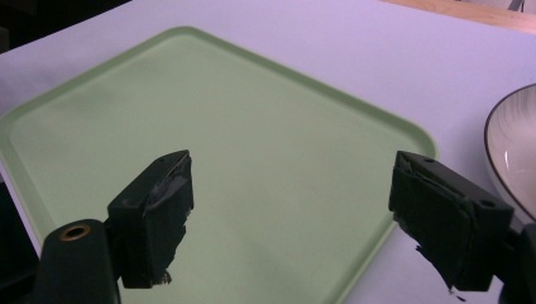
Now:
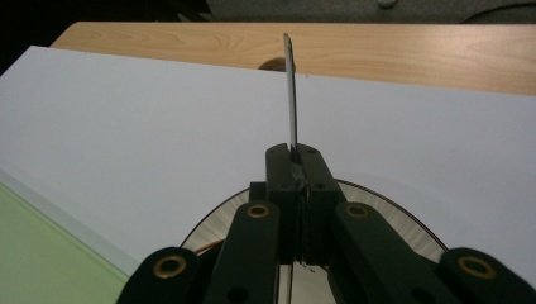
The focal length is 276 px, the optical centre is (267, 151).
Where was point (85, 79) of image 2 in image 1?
out of view
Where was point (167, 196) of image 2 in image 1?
[418, 87]
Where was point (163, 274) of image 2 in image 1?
on the gripper
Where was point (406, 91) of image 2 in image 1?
out of view
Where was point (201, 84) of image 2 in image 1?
[431, 23]
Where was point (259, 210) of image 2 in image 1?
on the gripper
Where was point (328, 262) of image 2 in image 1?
on the gripper
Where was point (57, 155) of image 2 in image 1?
[273, 38]
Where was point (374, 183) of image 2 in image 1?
out of view
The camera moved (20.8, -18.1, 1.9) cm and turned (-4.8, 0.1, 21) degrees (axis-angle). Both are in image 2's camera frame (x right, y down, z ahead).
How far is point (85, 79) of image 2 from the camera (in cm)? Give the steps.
Same point in image 1: out of view, so can't triangulate
Depth ≈ 41.0 cm
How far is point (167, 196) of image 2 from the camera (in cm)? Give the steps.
Same point in image 1: (418, 87)
Lens distortion: small
Corrected for the turn = (418, 87) rotated by (4.8, -0.1, -21) degrees = (384, 11)
Disparity in x = 384 − 167 = 217 px
Pixels from centre = 384 − 267 = 117 px
Depth = (focal length × move right − pixels from centre × move ahead) / disparity = (276 × 20.8 − 117 × 1.9) / 217 = (5740.8 − 222.3) / 217 = 5518.5 / 217 = 25.4 cm
